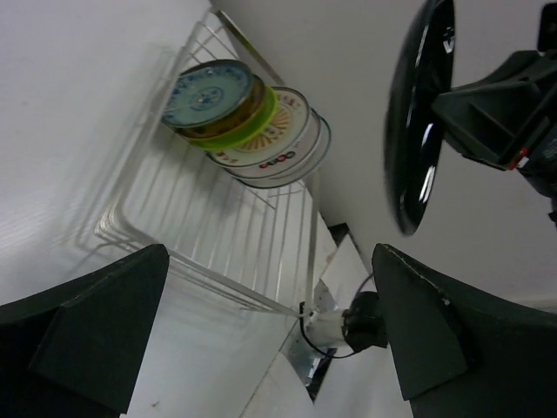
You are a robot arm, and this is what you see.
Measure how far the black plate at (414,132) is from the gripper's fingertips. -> About 152 mm
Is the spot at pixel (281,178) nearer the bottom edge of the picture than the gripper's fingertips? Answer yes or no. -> No
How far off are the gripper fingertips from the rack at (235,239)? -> About 411 mm
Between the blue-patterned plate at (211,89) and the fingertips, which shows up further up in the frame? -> The blue-patterned plate at (211,89)
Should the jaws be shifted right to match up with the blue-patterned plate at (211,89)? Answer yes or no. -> No
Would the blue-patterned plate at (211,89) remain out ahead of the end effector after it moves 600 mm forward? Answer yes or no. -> No
